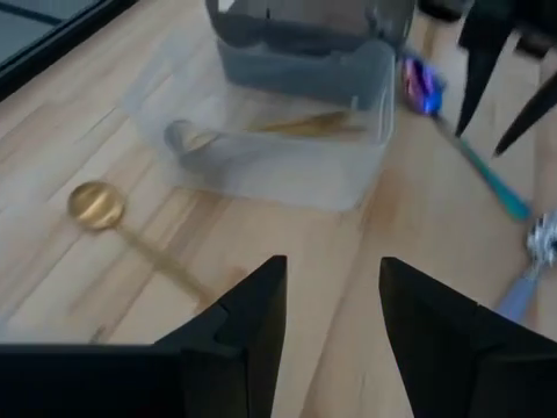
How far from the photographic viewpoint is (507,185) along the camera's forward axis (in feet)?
1.085

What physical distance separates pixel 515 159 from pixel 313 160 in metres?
0.219

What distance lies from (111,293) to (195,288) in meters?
0.059

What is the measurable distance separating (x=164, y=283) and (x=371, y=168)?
0.175 metres

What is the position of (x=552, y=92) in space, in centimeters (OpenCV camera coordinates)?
(17.8, -7.6, 23.0)

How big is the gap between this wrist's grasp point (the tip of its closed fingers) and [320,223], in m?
0.202

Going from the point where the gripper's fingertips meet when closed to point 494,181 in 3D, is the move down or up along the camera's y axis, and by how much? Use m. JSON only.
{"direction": "up", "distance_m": 0.045}

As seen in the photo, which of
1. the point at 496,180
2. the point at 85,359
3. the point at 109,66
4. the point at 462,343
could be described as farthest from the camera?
the point at 109,66

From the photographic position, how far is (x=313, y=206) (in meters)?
0.319

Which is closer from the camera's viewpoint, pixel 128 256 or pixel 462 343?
pixel 462 343

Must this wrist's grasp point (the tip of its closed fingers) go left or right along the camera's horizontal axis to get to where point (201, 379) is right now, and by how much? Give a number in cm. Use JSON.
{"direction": "left", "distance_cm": 2.6}

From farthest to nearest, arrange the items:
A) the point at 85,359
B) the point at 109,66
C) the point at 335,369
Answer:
the point at 109,66, the point at 335,369, the point at 85,359

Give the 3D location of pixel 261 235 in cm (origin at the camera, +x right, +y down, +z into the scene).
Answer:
(-1.3, 2.1, 30.4)

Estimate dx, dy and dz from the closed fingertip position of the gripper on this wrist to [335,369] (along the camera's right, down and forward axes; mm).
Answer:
(20, 85, 133)

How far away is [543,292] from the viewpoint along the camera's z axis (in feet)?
0.883

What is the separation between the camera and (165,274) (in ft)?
0.928

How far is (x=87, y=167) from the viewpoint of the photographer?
347 millimetres

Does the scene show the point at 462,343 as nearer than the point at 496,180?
Yes

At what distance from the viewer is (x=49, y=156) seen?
35.6 cm

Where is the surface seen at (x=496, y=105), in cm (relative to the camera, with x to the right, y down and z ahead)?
(24.1, -11.5, 39.8)

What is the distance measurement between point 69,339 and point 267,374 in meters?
0.231

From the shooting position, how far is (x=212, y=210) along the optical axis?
1.044ft

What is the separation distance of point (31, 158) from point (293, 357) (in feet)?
0.961

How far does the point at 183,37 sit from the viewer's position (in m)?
0.474

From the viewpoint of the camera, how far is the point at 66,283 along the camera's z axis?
280mm

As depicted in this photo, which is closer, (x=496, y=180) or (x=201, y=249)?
(x=201, y=249)

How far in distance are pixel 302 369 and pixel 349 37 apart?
0.277 m
